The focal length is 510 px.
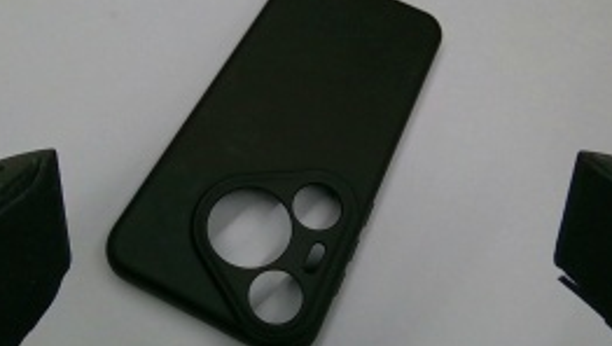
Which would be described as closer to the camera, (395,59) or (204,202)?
(204,202)

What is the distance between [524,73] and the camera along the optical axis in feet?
0.791

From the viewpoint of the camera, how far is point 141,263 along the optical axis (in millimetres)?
166

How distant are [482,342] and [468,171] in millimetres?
68

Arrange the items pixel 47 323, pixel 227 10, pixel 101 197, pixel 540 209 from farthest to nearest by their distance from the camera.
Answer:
1. pixel 227 10
2. pixel 540 209
3. pixel 101 197
4. pixel 47 323

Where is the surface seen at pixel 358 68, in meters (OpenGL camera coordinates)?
(0.022, 0.044, -0.215)

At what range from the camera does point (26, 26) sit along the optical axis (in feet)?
0.691

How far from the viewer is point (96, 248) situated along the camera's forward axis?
17.5cm

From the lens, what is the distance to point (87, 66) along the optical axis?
0.207 meters

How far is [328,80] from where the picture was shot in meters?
0.210

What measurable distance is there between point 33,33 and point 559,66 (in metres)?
0.240

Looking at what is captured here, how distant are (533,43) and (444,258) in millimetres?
125

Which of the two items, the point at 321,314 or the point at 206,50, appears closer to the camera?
the point at 321,314

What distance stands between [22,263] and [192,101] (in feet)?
0.467

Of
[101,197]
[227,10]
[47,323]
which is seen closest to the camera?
[47,323]

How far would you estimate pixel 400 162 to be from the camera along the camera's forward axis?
21.0 centimetres

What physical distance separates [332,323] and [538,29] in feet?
0.593

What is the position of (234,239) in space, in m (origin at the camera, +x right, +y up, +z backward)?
(-0.026, -0.024, -0.185)

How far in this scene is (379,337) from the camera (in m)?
0.178

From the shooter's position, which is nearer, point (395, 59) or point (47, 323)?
point (47, 323)

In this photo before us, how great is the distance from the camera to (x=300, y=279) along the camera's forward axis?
0.169m

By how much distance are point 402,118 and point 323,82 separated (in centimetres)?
3.5

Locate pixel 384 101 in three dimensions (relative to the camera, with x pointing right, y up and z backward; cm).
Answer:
(3.2, 2.9, -20.9)
